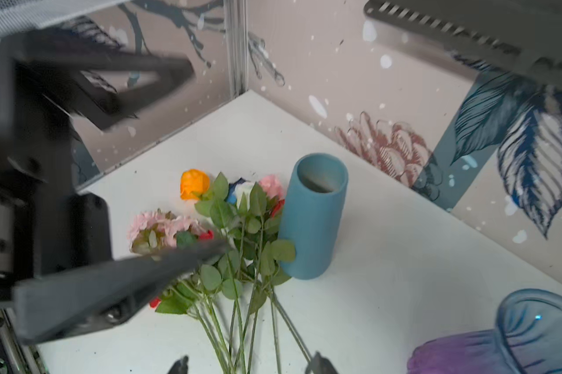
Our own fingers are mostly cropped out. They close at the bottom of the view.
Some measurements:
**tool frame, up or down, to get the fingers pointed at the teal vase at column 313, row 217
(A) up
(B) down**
(B) down

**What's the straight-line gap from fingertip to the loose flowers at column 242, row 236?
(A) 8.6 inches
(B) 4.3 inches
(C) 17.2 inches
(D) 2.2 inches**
(C) 17.2 inches

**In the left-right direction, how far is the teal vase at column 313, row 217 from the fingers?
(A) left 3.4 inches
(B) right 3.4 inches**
(B) right 3.4 inches

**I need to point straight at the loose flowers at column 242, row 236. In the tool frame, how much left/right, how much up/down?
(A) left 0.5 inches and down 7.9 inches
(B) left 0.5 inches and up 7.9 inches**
(A) left 0.5 inches and down 7.9 inches

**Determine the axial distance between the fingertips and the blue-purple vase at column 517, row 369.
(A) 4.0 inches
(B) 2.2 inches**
(A) 4.0 inches

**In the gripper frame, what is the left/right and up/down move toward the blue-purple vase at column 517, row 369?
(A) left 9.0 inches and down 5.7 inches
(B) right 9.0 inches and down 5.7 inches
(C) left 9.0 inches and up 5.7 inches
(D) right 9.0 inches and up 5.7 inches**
(B) right 9.0 inches and down 5.7 inches

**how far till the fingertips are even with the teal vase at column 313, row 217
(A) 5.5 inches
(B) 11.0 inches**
(B) 11.0 inches

